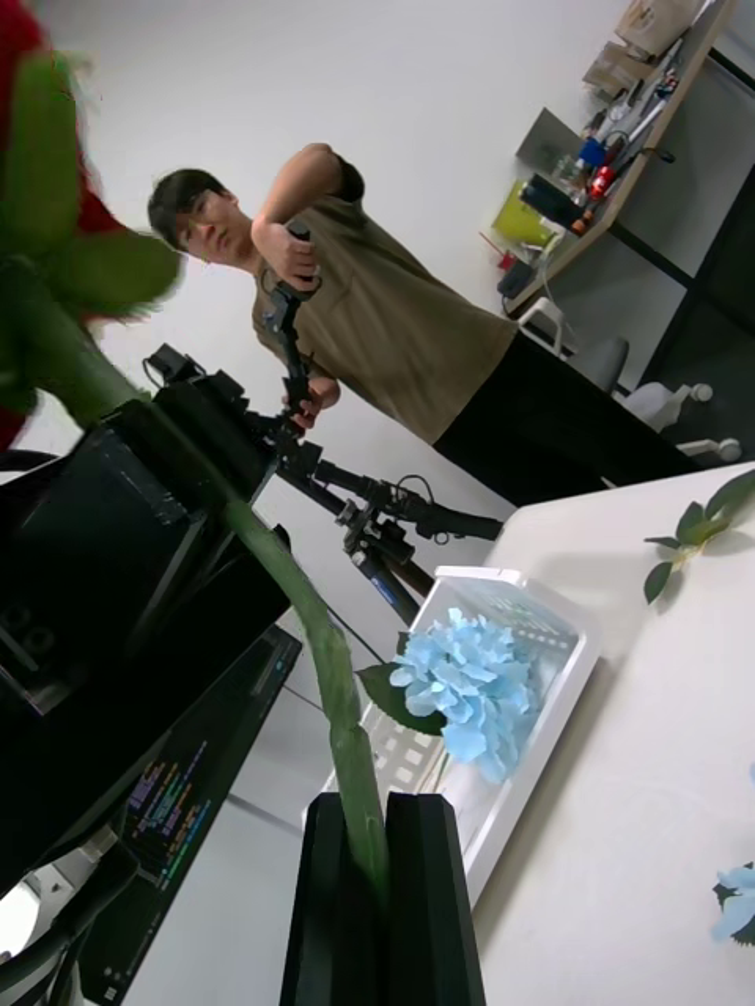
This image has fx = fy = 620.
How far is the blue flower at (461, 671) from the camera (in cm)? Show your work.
Physical span ≈ 14.3 cm
Opposite edges: (425, 633), (525, 740)
Span in pixels = sqrt((525 - 425)^2 + (740 - 633)^2) = 146 px
Distance from the camera = focal length * physical span / span in pixels = 620 * 14.3 / 146 = 60.7 cm
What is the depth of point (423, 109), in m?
2.411
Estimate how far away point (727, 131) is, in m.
2.717
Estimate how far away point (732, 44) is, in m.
2.663
